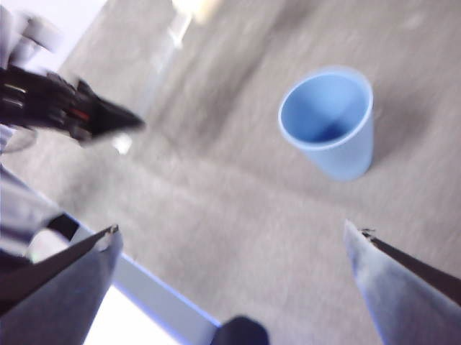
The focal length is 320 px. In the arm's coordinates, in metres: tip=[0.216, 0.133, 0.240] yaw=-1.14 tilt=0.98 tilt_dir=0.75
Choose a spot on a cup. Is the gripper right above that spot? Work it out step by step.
Cup: at (329, 121)
Going straight down, the gripper lands at: (333, 310)
Gap right in the picture: about 0.031 m
Gap up in the picture: about 0.182 m
Picture right, in the arm's axes = (cos(yaw), sin(yaw)) = (cos(-1.14), sin(-1.14)) = (0.418, -0.909)
Picture up, in the arm's axes = (-sin(yaw), cos(yaw)) = (0.909, 0.418)
Move = gap right * picture right + gap up * picture up = 0.031 * (0.418, -0.909) + 0.182 * (0.909, 0.418) = (0.178, 0.048) m
Goal = tip + move = (0.216, 0.133) + (0.178, 0.048) = (0.394, 0.181) m
Length of the move = sqrt(0.178^2 + 0.048^2) = 0.184 m
Lined up (within 0.02 m)? 0.184 >= 0.02, so no
